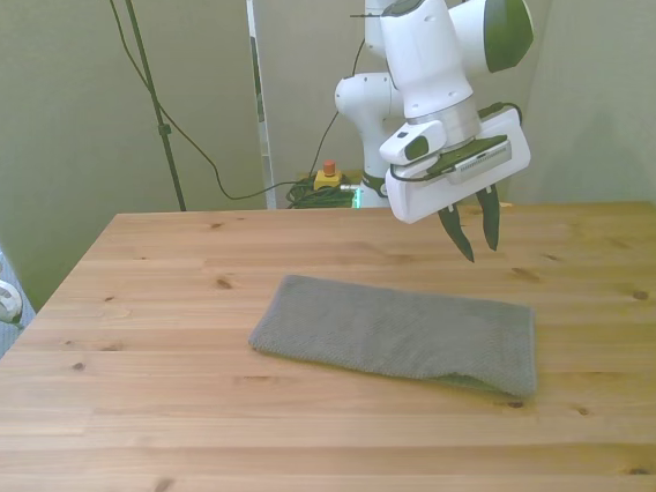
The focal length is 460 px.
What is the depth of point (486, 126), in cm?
58.4
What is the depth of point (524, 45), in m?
0.564
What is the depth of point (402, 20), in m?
0.510
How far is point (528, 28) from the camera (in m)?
0.555
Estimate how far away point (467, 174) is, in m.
0.593
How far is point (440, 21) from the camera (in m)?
0.508
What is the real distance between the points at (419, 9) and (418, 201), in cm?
22.1
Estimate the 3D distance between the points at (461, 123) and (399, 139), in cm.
7.8
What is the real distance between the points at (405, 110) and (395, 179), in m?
0.087
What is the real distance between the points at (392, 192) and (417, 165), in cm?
4.6
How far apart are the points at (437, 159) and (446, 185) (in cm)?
4.0
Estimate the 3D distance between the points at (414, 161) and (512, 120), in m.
0.148
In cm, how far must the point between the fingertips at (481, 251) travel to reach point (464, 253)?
2.6
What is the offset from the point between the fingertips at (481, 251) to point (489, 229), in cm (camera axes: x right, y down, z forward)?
0.4, -3.1, -2.0
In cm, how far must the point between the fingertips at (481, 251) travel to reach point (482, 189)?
9.3
